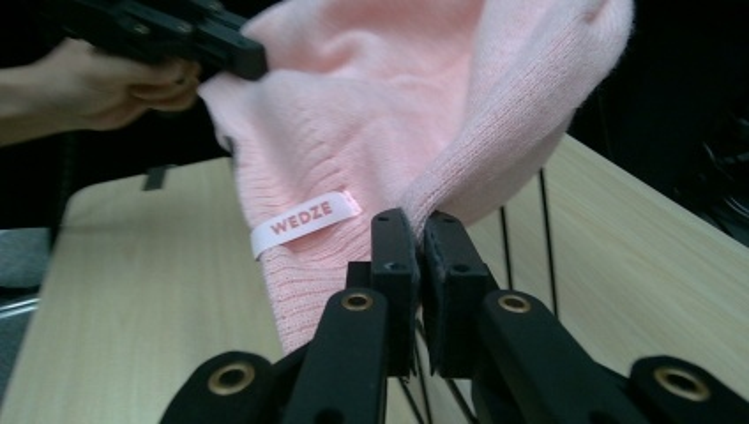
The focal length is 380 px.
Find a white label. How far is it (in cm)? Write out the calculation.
Position in the image: (331, 207)
Edge pixels: (252, 241), (351, 200)
Size in pixels = sqrt((351 - 252)^2 + (241 - 200)^2) = 107 px
True size: about 4.4 cm
Distance = focal length * true size / size in pixels = 380 * 4.4 / 107 = 15.6 cm
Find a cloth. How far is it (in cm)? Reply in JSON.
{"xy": [407, 110], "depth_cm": 17.0}
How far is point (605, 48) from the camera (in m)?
0.097
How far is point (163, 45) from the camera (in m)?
0.212
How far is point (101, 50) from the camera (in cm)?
22.8
